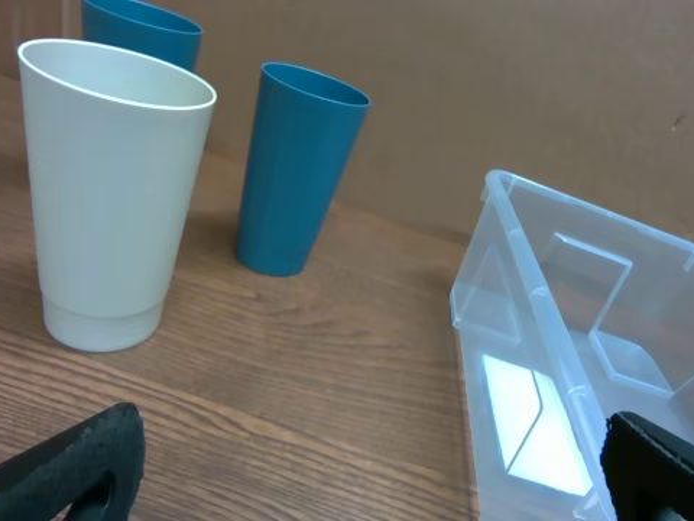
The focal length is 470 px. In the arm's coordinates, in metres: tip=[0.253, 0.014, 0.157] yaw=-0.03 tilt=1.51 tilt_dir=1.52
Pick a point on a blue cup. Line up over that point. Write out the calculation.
Blue cup: at (310, 115)
Spot straight below the gripper: below the picture
Error right in the picture ≈ -0.048 m
Error up in the picture ≈ 0.282 m
Picture right, in the arm's axes = (cos(yaw), sin(yaw)) = (cos(-0.03), sin(-0.03)) = (1.000, -0.030)
Picture up, in the arm's axes = (-sin(yaw), cos(yaw)) = (0.030, 1.000)
Move = error right × picture right + error up × picture up = -0.048 × (1.000, -0.030) + 0.282 × (0.030, 1.000) = (-0.040, 0.283) m
Target = tip + move = (0.253, 0.014) + (-0.040, 0.283) = (0.213, 0.297) m
Distance to move = √((-0.040)² + 0.283²) = 0.286 m
Lined up to begin with (within 0.02 m)? 0.286 ≥ 0.02, so no
